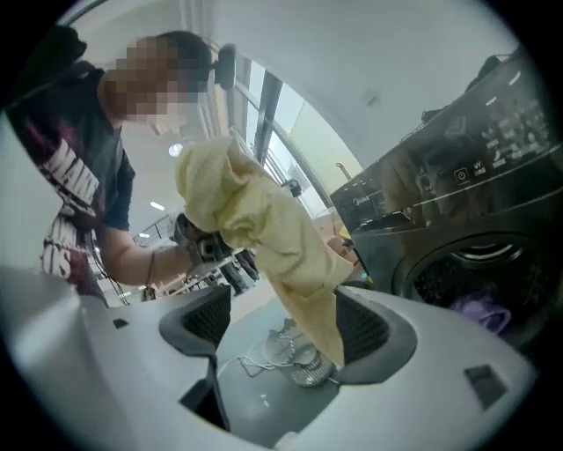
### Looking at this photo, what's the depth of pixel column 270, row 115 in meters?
About 1.82m

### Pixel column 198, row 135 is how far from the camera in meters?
About 3.61m

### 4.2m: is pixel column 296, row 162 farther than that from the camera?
No

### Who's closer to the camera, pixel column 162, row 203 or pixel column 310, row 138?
Pixel column 310, row 138

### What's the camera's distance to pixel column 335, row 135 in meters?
About 1.18m

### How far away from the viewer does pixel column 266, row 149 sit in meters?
About 2.51m

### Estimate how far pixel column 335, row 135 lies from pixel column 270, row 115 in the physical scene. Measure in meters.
About 1.29m

